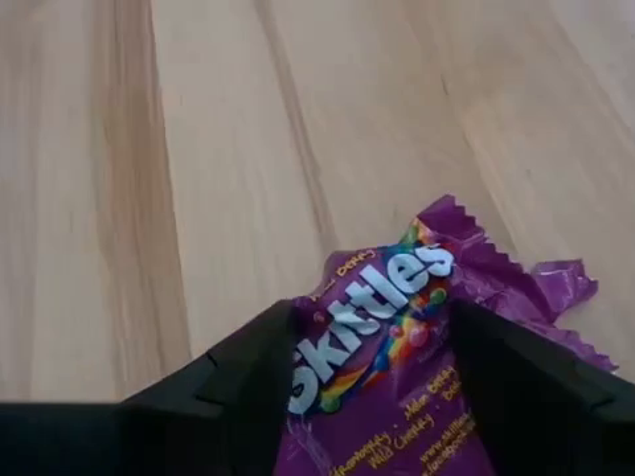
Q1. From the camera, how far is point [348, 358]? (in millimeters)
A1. About 99 mm.

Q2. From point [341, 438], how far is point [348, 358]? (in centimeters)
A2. They're about 1.8 cm apart.

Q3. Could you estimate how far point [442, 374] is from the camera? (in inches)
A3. 3.9 in from the camera.

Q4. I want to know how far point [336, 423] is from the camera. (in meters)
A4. Estimated at 0.098 m.

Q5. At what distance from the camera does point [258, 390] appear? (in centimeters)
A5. Approximately 7.1 cm.

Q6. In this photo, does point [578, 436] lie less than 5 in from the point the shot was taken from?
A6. Yes.

